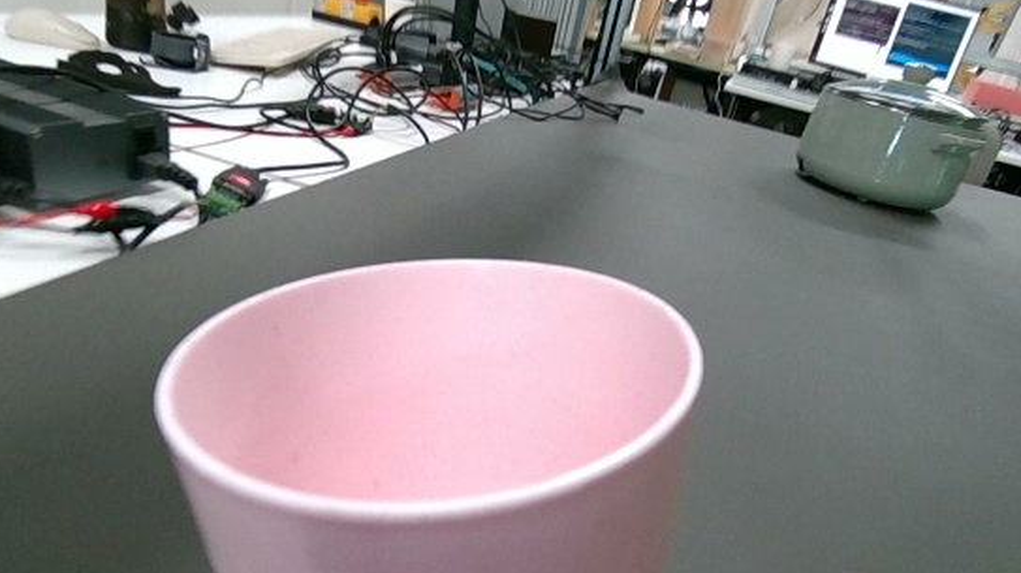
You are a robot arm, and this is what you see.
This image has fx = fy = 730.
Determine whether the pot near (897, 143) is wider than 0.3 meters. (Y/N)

N.

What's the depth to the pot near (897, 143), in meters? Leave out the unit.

1.021

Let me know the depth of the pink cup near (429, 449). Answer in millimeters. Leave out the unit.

141

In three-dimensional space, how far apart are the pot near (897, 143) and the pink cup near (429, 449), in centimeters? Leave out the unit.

109.4

